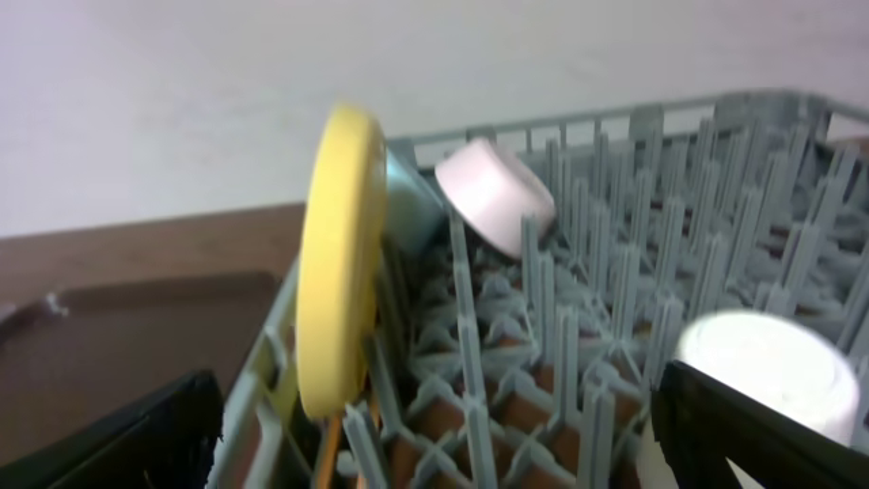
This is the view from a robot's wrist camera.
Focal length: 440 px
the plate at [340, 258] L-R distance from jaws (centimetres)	left 4
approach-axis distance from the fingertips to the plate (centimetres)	9
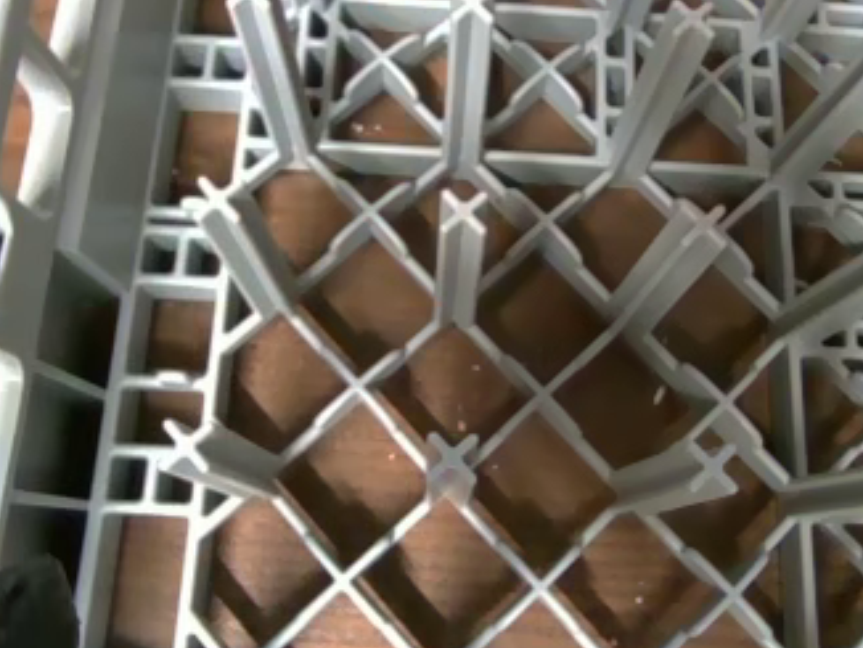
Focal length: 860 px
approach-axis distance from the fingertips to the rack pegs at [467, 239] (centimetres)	11
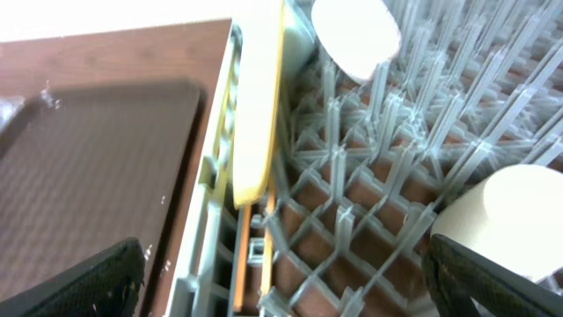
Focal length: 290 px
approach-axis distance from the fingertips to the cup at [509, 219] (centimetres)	7
